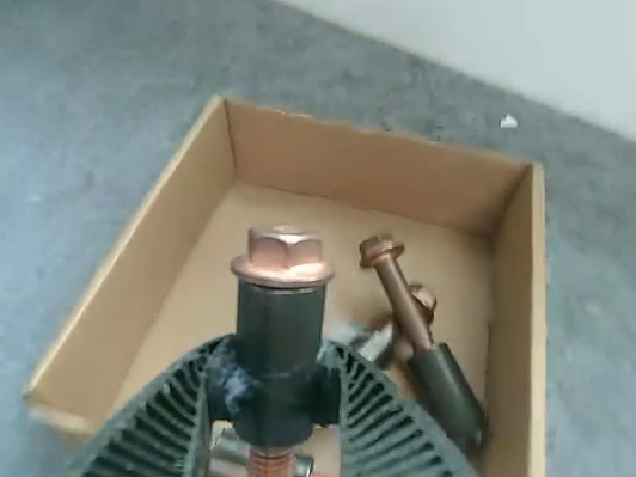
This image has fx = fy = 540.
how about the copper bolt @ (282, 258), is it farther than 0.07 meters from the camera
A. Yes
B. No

A.

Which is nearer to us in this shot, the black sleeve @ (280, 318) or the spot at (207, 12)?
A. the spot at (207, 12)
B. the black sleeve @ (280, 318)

B.

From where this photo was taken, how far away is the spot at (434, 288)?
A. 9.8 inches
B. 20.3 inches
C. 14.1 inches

A.

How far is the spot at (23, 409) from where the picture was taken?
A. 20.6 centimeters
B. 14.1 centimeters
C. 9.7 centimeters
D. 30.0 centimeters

A.

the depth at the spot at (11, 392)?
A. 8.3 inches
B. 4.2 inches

A.

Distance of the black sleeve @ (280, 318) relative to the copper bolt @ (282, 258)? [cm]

1.1 centimeters

